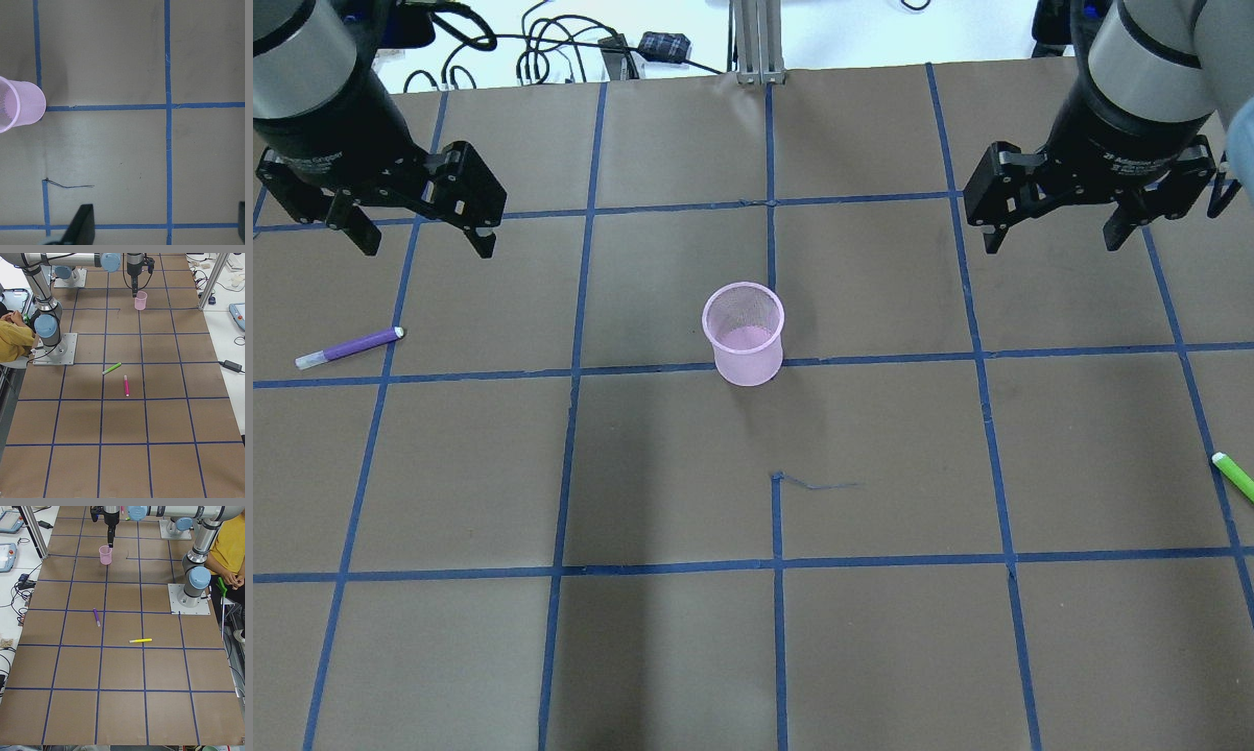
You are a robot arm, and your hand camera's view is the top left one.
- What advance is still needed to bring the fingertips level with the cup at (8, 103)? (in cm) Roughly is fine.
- About 30 centimetres.
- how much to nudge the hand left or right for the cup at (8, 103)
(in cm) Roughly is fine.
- Left by 28 centimetres.
